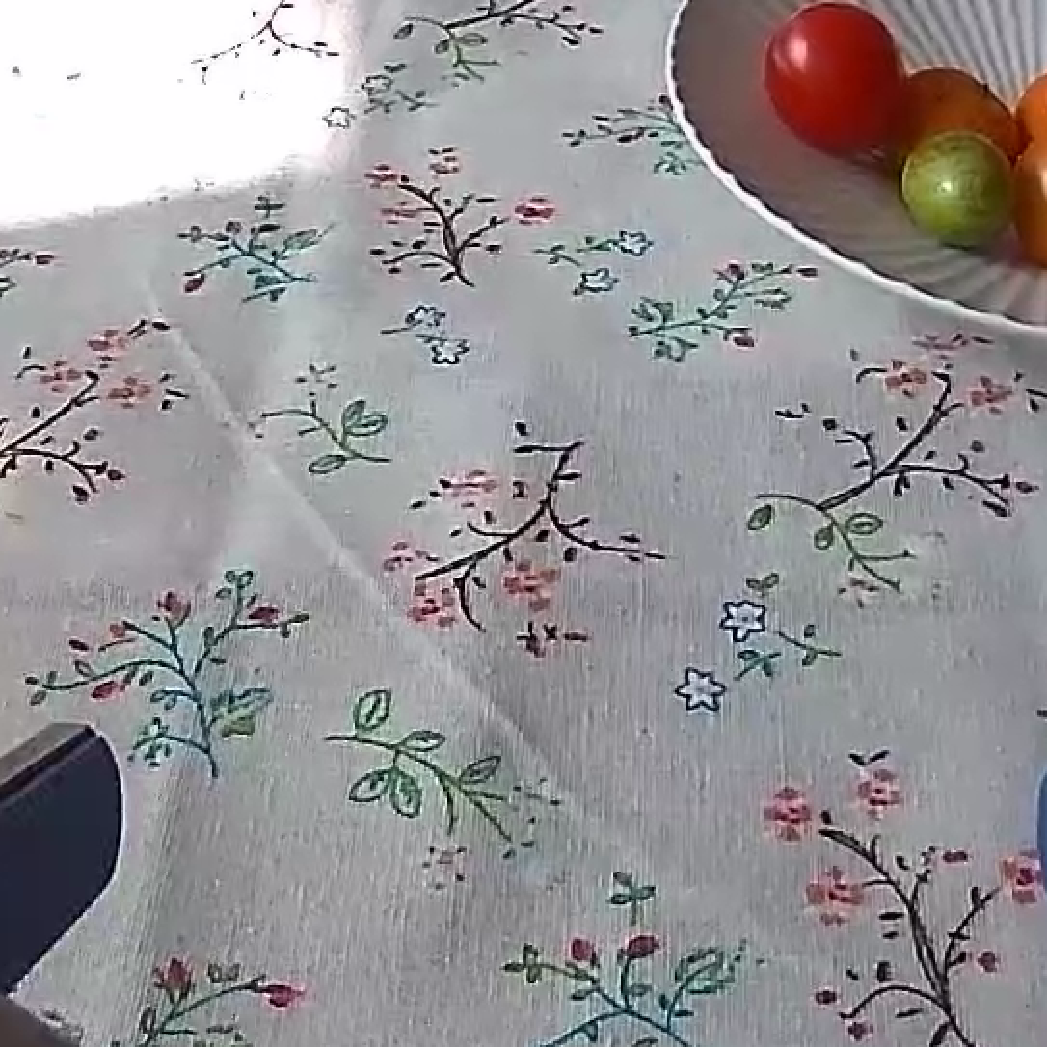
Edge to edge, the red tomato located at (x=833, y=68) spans 34 mm.
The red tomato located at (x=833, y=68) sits 335 mm from the camera.
